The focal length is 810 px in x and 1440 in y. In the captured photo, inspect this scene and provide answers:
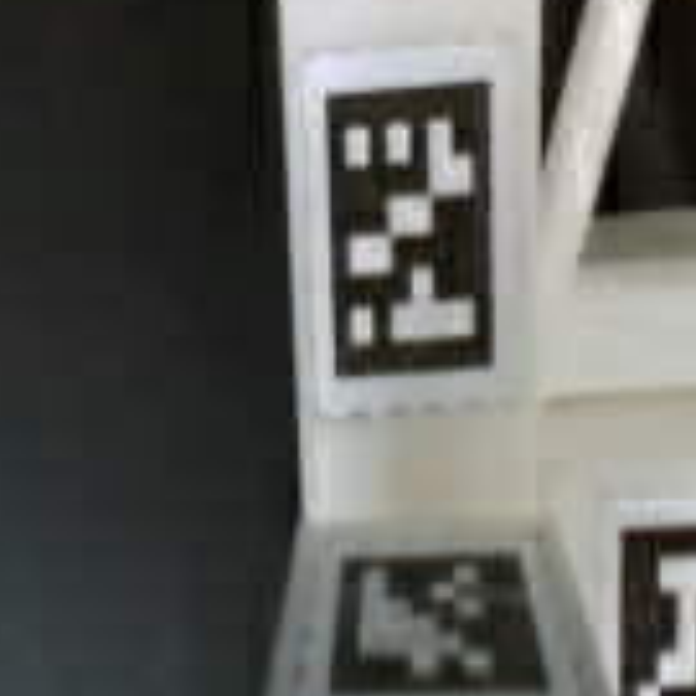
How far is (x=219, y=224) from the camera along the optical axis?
202mm

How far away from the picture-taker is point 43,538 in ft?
0.708

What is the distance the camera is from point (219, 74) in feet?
0.645

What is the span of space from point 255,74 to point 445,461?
110 millimetres

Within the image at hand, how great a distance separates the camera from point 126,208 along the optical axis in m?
0.203

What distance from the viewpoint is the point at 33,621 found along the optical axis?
0.219 m

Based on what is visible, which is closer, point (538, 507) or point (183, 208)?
point (538, 507)

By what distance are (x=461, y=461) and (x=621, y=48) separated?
0.117 feet

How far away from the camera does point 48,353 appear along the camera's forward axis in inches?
8.22

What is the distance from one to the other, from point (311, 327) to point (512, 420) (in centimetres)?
2.6

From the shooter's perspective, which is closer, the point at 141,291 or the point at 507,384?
the point at 507,384

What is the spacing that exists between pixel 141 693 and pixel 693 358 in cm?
16.1

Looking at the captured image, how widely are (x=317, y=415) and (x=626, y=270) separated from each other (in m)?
0.045

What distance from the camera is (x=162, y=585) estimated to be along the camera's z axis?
0.216 meters

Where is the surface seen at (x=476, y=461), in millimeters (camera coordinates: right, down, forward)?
(16, 8, 101)

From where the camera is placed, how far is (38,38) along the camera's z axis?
7.79 inches

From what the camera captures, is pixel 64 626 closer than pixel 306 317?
No

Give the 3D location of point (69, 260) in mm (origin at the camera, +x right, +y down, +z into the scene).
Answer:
(-69, -12, 205)

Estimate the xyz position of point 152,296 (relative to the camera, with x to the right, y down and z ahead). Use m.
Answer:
(-0.049, -0.007, 0.205)

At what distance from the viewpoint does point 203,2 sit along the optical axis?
0.195 m
